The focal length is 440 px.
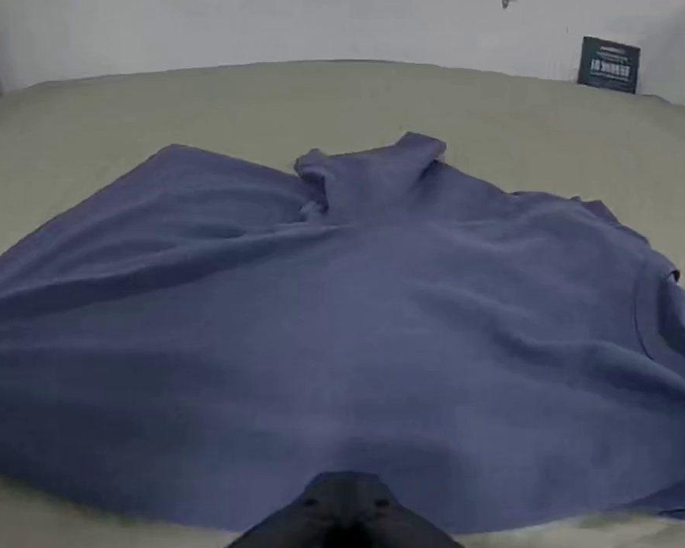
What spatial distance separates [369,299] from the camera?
264 millimetres

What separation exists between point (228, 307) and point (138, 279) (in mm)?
72

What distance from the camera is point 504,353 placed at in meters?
0.230

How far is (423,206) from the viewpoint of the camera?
1.143 feet

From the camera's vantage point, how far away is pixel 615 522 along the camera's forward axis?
162 millimetres

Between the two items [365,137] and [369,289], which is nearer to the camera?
[369,289]

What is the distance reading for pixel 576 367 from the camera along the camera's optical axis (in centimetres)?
21.4

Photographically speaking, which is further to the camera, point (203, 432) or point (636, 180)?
point (636, 180)

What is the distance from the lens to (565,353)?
218mm

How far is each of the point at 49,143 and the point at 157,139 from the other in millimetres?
216

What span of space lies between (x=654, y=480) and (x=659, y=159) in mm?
509

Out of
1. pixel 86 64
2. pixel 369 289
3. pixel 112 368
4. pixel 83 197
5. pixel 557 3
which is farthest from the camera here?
pixel 86 64

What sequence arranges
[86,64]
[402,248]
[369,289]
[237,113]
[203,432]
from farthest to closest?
[86,64]
[237,113]
[402,248]
[369,289]
[203,432]

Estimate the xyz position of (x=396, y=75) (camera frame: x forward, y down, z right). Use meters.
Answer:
(0.846, -0.412, 0.109)

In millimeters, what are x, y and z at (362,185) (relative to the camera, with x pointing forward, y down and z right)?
(367, -75, 17)

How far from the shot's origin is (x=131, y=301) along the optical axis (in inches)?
10.59

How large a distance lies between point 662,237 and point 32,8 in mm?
1638

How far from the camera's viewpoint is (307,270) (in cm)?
28.7

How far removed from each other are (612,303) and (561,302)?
3.5 centimetres

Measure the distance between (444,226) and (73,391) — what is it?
27.0 cm

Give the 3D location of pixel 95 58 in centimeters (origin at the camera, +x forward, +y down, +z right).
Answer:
(108.9, -65.2, -74.7)

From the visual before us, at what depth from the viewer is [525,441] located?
0.190 meters

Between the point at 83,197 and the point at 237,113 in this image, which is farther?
the point at 237,113
